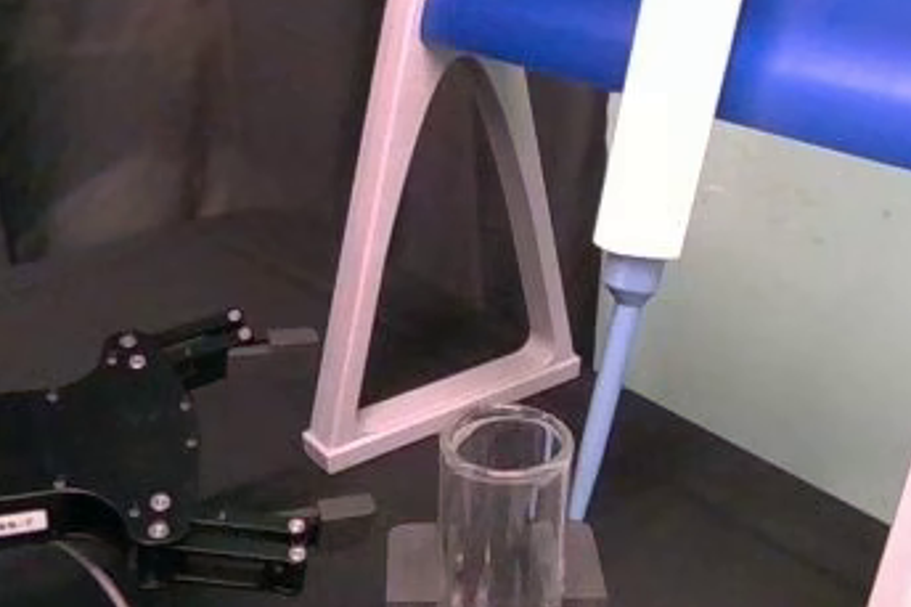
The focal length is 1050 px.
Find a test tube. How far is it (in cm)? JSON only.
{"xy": [504, 451], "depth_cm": 14.7}
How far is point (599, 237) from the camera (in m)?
0.339
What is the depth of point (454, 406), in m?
0.560
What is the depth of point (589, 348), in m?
0.945
